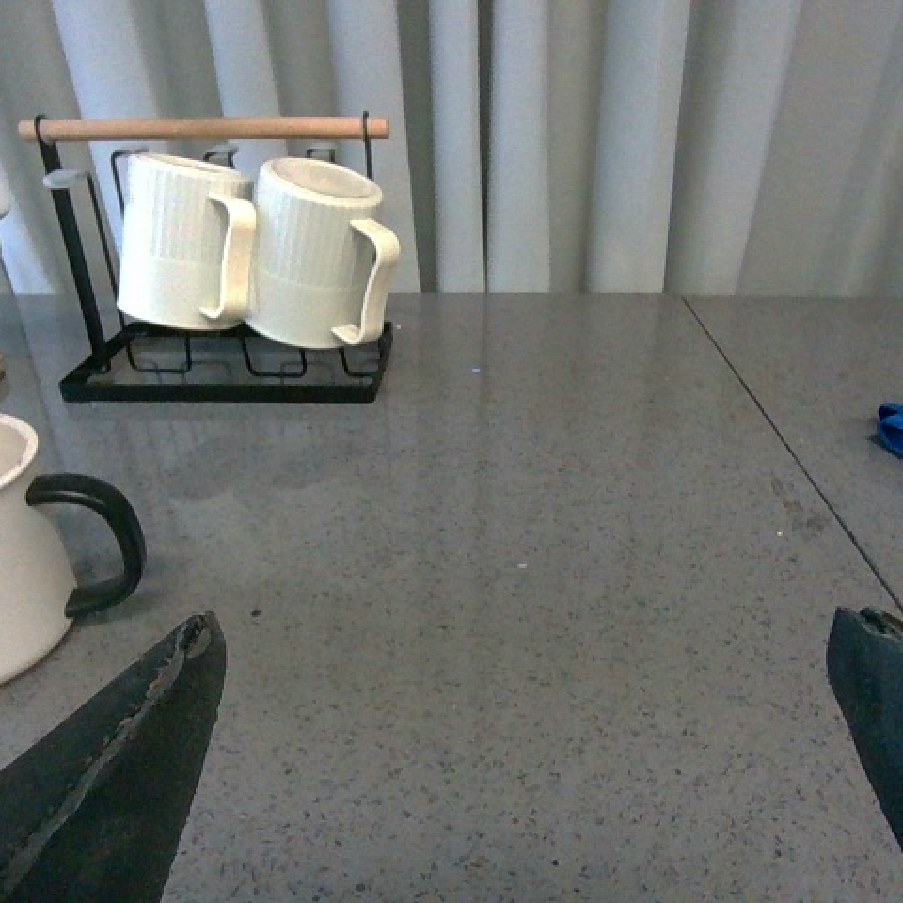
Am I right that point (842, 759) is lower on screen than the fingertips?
yes
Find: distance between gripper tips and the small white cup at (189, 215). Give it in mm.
426
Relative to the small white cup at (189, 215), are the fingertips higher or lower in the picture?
lower
